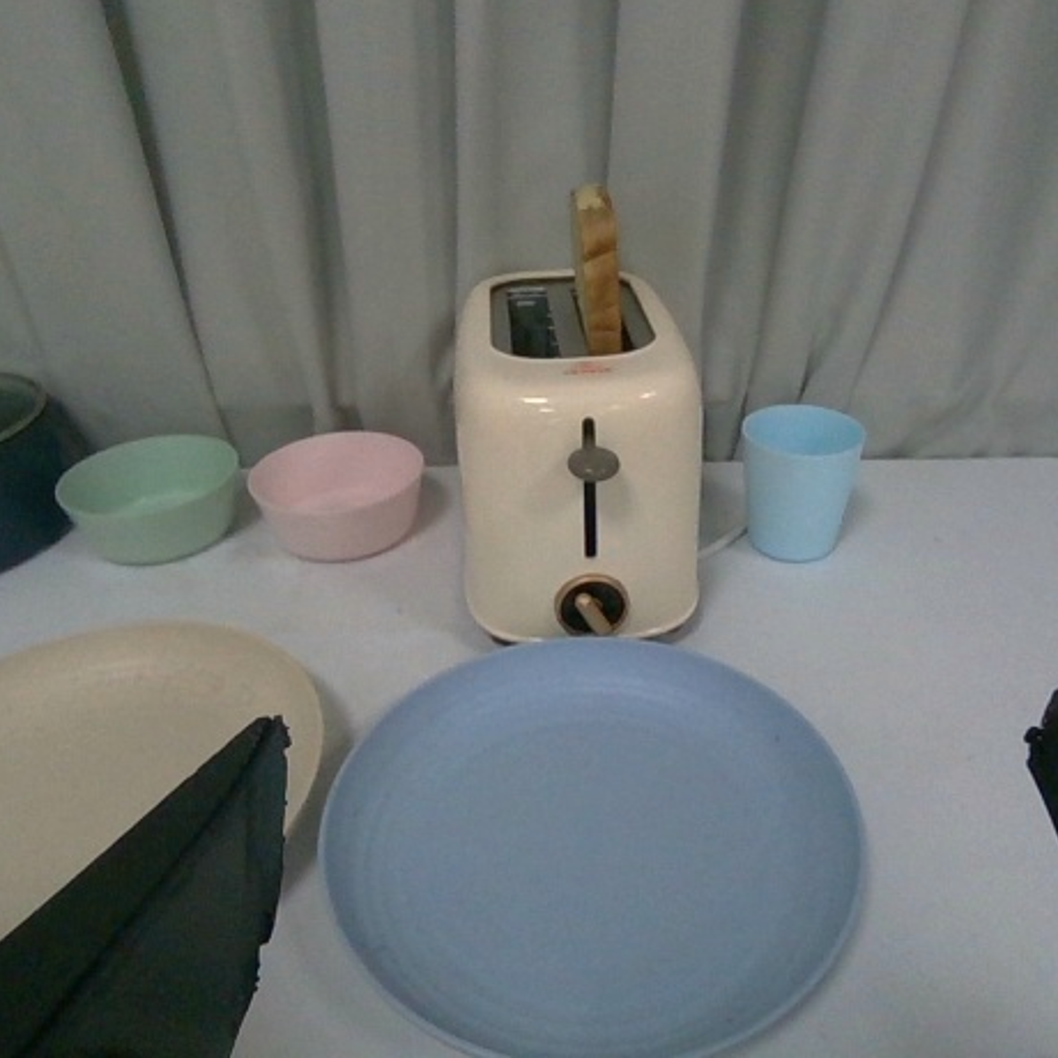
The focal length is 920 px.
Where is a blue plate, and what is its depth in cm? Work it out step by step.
Location: (592, 842)
Edges: (320, 848), (863, 848)
Size in the image = 863 - 320 = 543 px
Real size: about 22.1 cm
Distance = focal length * real size / size in the image = 920 * 22.1 / 543 = 37.4 cm
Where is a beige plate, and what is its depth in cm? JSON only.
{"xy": [31, 794], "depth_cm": 42.7}
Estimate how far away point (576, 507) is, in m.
0.460
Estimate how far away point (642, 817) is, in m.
0.408
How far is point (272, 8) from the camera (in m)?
0.525
